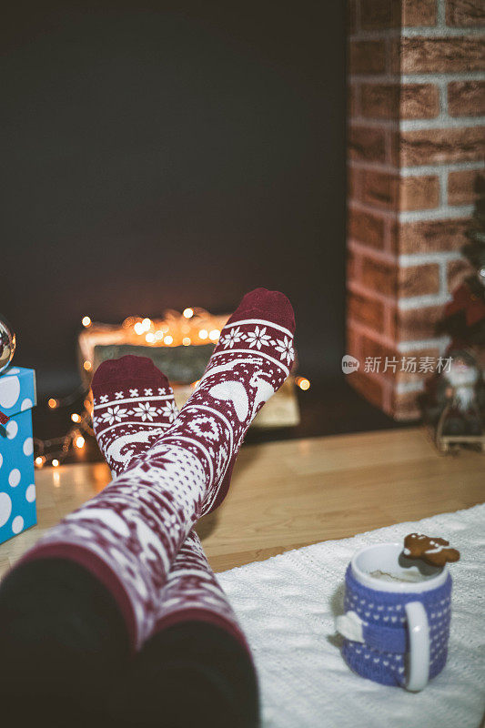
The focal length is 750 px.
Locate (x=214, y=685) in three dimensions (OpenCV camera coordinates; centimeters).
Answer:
(-2, 23, 55)

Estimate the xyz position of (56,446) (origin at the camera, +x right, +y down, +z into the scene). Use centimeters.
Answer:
(-35, 16, 142)

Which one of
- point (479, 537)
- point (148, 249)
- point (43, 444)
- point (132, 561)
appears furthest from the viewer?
point (148, 249)

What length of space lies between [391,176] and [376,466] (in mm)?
581

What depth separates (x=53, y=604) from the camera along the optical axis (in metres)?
0.54

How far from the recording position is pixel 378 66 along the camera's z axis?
1.50 meters

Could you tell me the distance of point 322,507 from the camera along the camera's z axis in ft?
3.82

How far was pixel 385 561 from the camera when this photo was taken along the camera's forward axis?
721 millimetres

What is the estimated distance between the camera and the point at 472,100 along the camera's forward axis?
57.4 inches

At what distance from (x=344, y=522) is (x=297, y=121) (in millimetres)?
955

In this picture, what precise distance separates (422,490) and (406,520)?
0.36 feet

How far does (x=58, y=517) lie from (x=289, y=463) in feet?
1.37

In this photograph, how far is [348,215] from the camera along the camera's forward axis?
175 centimetres

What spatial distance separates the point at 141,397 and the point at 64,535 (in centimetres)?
54

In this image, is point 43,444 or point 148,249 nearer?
point 43,444

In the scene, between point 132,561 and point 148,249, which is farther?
point 148,249

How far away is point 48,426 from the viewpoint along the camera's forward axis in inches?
59.6

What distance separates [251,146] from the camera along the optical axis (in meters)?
1.67

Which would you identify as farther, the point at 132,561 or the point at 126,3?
the point at 126,3

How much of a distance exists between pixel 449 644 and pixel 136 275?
1.11 m

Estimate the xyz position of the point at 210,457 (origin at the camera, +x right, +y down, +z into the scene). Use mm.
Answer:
(-34, 99, 796)

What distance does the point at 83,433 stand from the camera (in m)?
1.48

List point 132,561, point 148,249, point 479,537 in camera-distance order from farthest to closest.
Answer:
point 148,249 → point 479,537 → point 132,561
